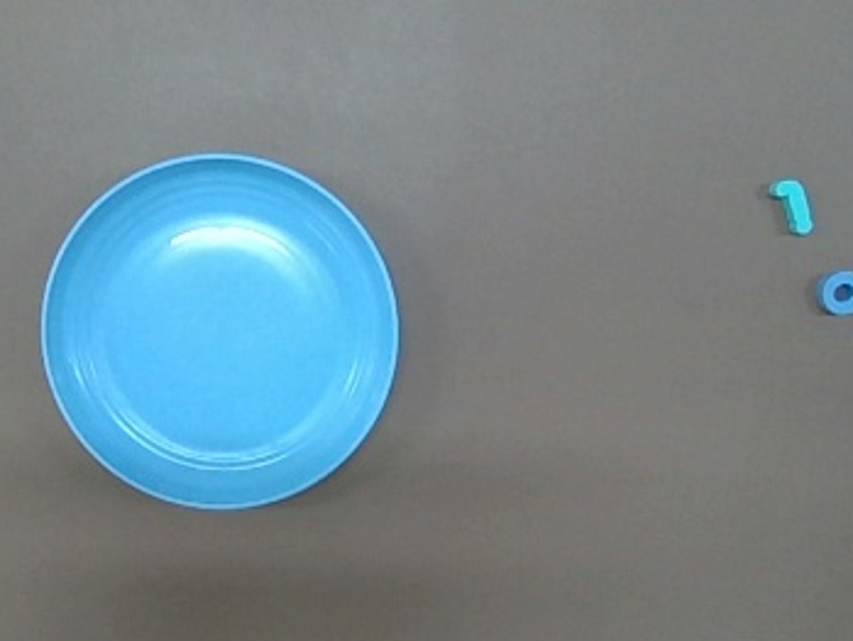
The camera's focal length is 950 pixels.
Not the length, the width: how wide is the blue plate?
Answer:
19.7 cm.
